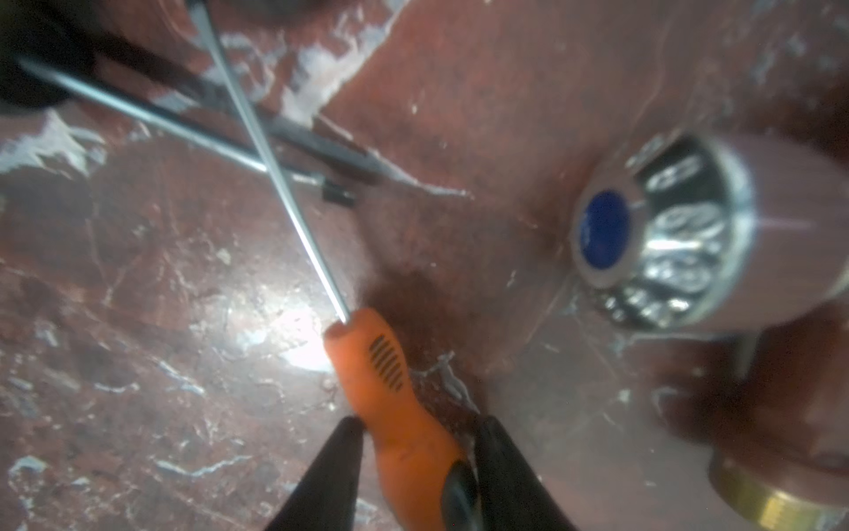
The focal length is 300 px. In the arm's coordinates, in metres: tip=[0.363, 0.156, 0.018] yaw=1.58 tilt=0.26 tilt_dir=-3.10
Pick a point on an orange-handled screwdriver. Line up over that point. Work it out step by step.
Orange-handled screwdriver: at (391, 382)
Spot straight below the gripper: (419, 432)
Offset right in the image ≈ -0.008 m
Offset up in the image ≈ 0.023 m
Image right, in the arm's axes = (cos(yaw), sin(yaw)) = (cos(1.58), sin(1.58)) = (-0.009, 1.000)
Image up, in the arm's axes = (-sin(yaw), cos(yaw)) = (-1.000, -0.009)
Move = offset right × image right + offset up × image up = -0.008 × (-0.009, 1.000) + 0.023 × (-1.000, -0.009) = (-0.023, -0.008) m
Target = tip + move = (0.363, 0.156) + (-0.023, -0.008) = (0.340, 0.148) m
Distance to move = √((-0.023)² + (-0.008)²) = 0.024 m
Lined up to begin with (within 0.02 m)? 0.024 ≥ 0.02, so no
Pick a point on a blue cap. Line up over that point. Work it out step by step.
Blue cap: at (604, 230)
Spot straight below the gripper: (419, 432)
Offset right in the image ≈ 0.038 m
Offset up in the image ≈ 0.063 m
Image right, in the arm's axes = (cos(yaw), sin(yaw)) = (cos(1.58), sin(1.58)) = (-0.009, 1.000)
Image up, in the arm's axes = (-sin(yaw), cos(yaw)) = (-1.000, -0.009)
Move = offset right × image right + offset up × image up = 0.038 × (-0.009, 1.000) + 0.063 × (-1.000, -0.009) = (-0.063, 0.037) m
Target = tip + move = (0.363, 0.156) + (-0.063, 0.037) = (0.300, 0.193) m
Distance to move = √((-0.063)² + 0.037²) = 0.073 m
Lined up to begin with (within 0.02 m)? 0.073 ≥ 0.02, so no
